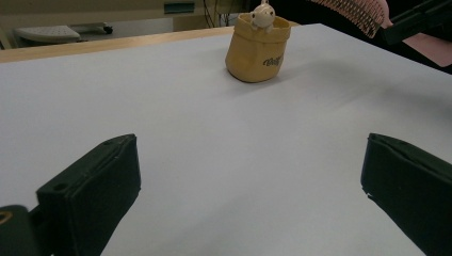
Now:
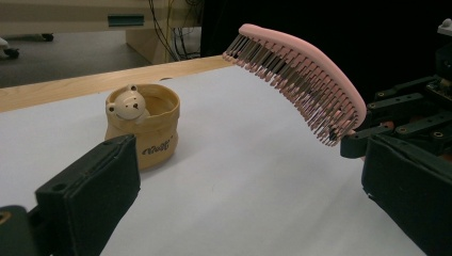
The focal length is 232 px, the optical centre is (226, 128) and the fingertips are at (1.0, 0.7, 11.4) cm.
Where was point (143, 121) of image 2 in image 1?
[270, 30]
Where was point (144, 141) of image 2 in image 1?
[266, 52]
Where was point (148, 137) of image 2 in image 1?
[270, 48]
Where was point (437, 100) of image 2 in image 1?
out of view
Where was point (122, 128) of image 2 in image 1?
[253, 38]
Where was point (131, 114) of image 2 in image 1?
[266, 21]
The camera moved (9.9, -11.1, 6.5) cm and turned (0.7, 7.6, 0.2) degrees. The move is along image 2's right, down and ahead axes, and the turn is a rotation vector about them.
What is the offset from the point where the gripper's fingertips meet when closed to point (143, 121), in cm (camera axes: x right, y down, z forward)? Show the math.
Match in image 1: (270, 30)
Lens distortion: small
Without the rotation = (270, 30) rotated by (-0.7, -7.6, -0.2) degrees = (238, 35)
Shift in x = 238 - 143 = 95 px
Pixels from centre = 238 - 226 = 12 px
Depth = (focal length · move right - pixels from centre · move ahead) / shift = (232 · 9.9 - 12 · 6.5) / 95 = (2296.8 - 78) / 95 = 2218.8 / 95 = 23.4 cm
Right of the camera = (x - centre x) · depth / focal length = (143 - 226) · 23.4 / 232 = -8.4 cm
Down from the camera = (y - centre y) · depth / focal length = (121 - 128) · 23.4 / 232 = -0.7 cm
Offset = (right, down, depth) - fingertips = (-8.4, -0.7, 23.4) - (1.0, 0.7, 11.4) = (-9.4, -1.4, 12.0) cm
Is that point where the fingertips would close? no
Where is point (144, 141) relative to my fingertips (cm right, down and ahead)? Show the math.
Match in image 1: (266, 52)
Lens distortion: small
Without the rotation = (266, 52) rotated by (-0.7, -7.6, -0.2) degrees = (234, 56)
Shift in x = 234 - 144 = 90 px
Pixels from centre = 234 - 226 = 8 px
Depth = (focal length · move right - pixels from centre · move ahead) / shift = (232 · 9.9 - 8 · 6.5) / 90 = (2296.8 - 52) / 90 = 2244.8 / 90 = 24.9 cm
Right of the camera = (x - centre x) · depth / focal length = (144 - 226) · 24.9 / 232 = -8.8 cm
Down from the camera = (y - centre y) · depth / focal length = (141 - 128) · 24.9 / 232 = 1.4 cm
Offset = (right, down, depth) - fingertips = (-8.8, 1.4, 24.9) - (1.0, 0.7, 11.4) = (-9.8, 0.7, 13.5) cm
Is that point where the fingertips would close? no
